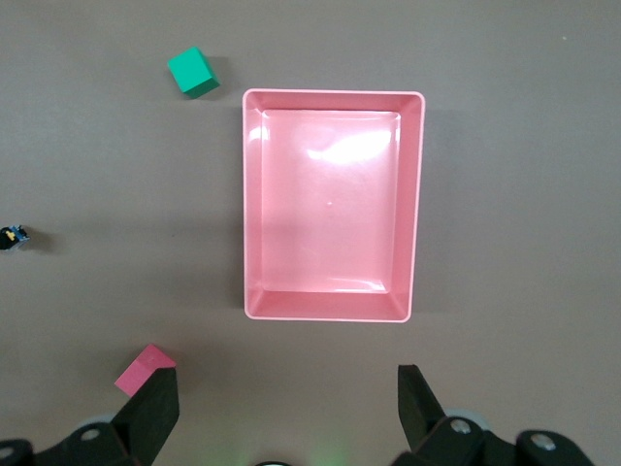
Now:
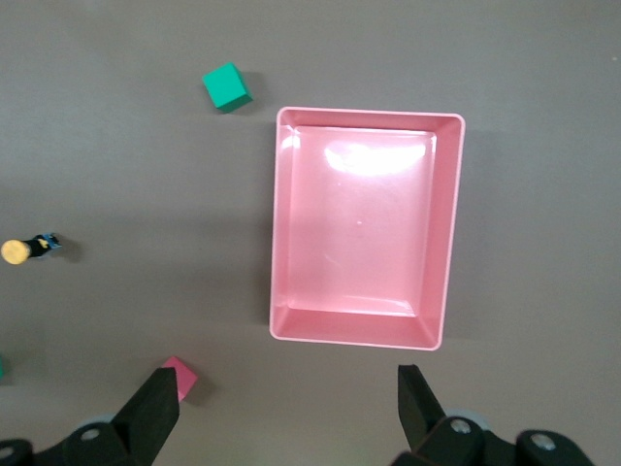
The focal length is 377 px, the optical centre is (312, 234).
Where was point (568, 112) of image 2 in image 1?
[524, 90]
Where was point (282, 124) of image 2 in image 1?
[249, 108]
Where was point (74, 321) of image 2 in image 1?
[47, 314]
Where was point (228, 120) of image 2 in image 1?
[195, 106]
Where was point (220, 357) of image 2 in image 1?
[198, 342]
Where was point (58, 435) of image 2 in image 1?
[37, 429]
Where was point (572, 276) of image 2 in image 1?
[533, 247]
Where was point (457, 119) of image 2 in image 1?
[417, 97]
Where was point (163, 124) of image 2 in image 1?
[130, 111]
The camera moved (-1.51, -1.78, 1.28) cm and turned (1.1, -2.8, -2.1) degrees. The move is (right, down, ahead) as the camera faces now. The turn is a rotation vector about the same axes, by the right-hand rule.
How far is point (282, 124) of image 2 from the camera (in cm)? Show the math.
Same point in image 1: (249, 108)
Lens distortion: small
Corrected for the turn = (249, 108) rotated by (-1.1, 2.8, 2.1) degrees = (273, 115)
Disparity in x = 273 - 282 = -9 px, too small to triangulate
Depth ≈ 50.8 cm
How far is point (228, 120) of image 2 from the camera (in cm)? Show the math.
Same point in image 1: (195, 106)
Lens distortion: small
Corrected for the turn = (195, 106) rotated by (-1.1, 2.8, 2.1) degrees = (220, 112)
Disparity in x = 220 - 228 = -8 px, too small to triangulate
Depth ≈ 58.8 cm
